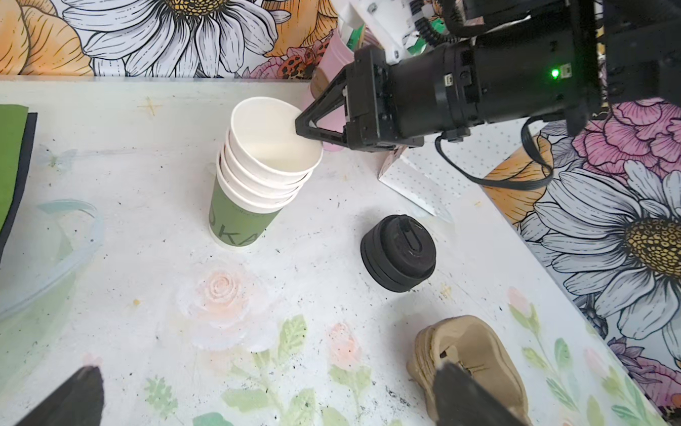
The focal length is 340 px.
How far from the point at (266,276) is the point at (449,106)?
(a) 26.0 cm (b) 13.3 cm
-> a
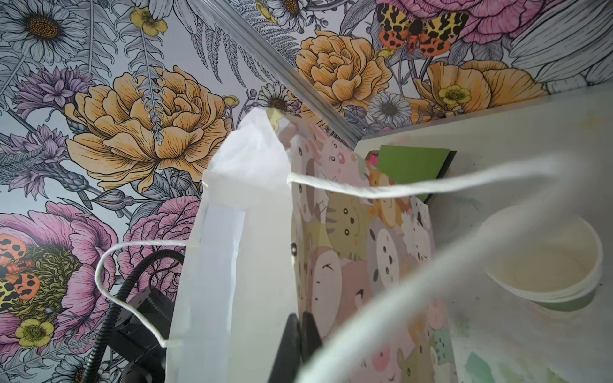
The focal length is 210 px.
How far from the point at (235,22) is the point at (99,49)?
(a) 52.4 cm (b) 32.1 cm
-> b
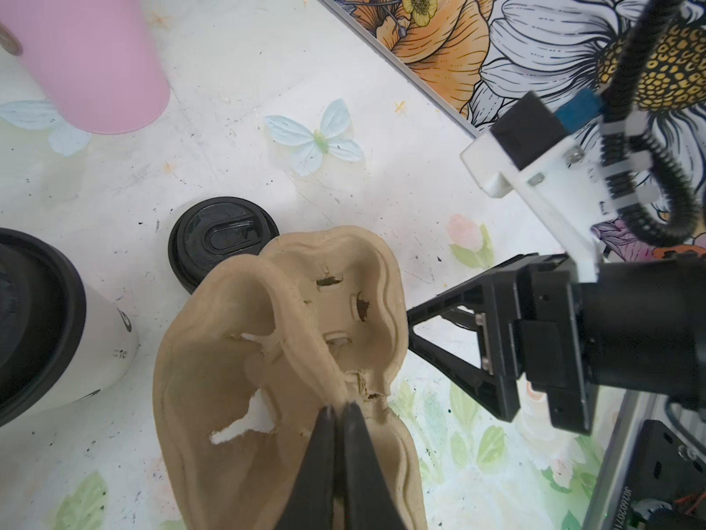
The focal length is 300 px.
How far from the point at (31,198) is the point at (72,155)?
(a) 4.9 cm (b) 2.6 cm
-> a
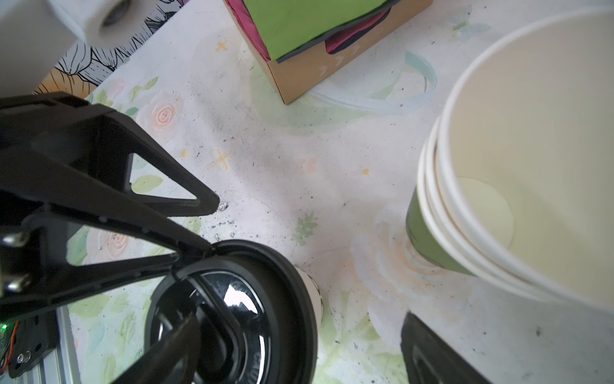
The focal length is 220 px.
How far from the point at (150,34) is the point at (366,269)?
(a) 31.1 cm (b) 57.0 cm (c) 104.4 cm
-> b
